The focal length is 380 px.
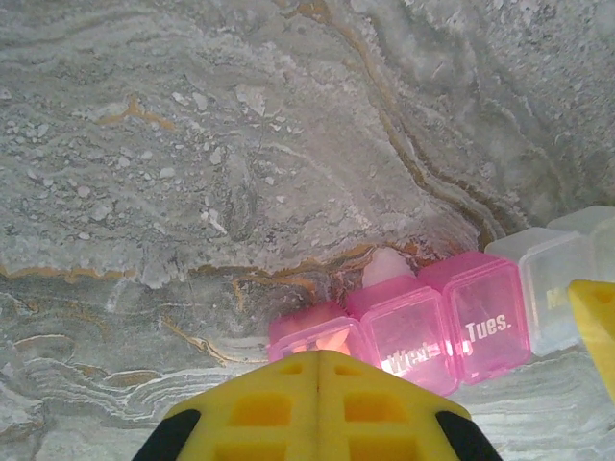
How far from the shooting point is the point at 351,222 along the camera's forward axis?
13.2cm

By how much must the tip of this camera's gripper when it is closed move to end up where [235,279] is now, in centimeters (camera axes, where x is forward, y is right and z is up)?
(3.3, -2.7, 1.9)

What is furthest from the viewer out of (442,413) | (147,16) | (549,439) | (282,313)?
(549,439)

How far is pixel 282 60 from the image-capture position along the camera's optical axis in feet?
0.387

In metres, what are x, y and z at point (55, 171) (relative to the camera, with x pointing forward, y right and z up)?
(0.109, -0.075, 0.017)

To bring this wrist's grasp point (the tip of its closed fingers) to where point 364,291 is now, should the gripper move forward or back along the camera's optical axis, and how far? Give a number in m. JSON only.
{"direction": "forward", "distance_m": 0.040}

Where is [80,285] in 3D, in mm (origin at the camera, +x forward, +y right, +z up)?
(116, -72, -17)

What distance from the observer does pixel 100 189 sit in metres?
0.113

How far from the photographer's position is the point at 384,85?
4.97 inches

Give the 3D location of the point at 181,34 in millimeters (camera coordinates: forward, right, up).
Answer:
(110, -39, 58)

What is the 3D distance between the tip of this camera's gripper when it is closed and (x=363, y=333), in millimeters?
27

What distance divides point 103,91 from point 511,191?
144 millimetres

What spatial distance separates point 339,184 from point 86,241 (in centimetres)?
8.2

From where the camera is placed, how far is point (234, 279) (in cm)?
12.6

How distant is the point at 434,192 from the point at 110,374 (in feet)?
0.417

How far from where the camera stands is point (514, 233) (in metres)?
0.147

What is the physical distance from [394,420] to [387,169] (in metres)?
0.085

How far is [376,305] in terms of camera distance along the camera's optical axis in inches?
4.60

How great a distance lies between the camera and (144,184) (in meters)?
0.115

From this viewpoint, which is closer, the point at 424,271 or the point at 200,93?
the point at 200,93

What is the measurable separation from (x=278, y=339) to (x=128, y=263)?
2.07 inches

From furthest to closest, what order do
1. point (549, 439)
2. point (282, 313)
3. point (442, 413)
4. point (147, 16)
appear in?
point (549, 439)
point (282, 313)
point (147, 16)
point (442, 413)

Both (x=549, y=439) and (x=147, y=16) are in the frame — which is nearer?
(x=147, y=16)

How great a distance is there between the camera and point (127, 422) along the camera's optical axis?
12.6 centimetres

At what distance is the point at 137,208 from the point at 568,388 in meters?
0.193

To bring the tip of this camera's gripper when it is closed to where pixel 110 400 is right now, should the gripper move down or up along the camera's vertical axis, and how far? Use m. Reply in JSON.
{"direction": "down", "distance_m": 0.021}
